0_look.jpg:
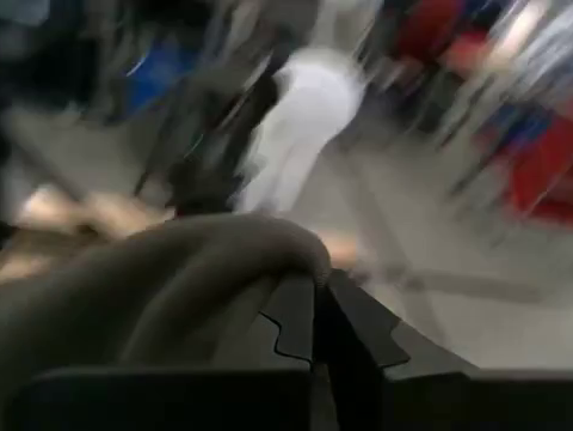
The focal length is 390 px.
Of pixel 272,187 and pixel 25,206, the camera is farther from pixel 272,187.
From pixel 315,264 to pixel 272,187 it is 2.08 m.
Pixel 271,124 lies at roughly 1.86 m from the camera.
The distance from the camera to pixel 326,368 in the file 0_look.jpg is 0.09 m.
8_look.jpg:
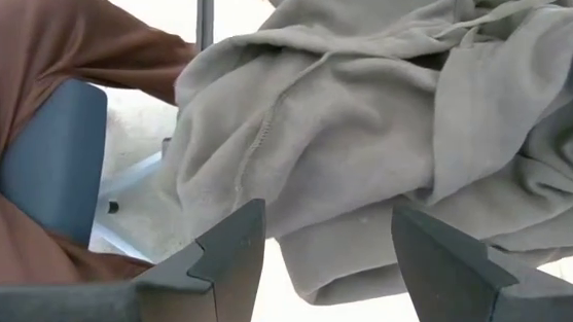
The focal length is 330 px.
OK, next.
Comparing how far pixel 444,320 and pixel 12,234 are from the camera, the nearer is pixel 444,320.
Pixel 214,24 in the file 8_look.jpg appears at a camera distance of 0.35 m.
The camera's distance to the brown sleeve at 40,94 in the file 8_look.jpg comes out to 0.59 m.
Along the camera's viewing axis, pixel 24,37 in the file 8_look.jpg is 0.56 m out.
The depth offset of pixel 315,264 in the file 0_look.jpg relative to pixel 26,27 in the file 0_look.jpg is -2.04 m.
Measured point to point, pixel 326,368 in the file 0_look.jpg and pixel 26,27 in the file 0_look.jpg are 2.74 m apart.
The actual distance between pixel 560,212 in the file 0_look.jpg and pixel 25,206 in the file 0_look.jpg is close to 3.19 m.
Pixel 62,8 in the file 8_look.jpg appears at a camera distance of 0.59 m.
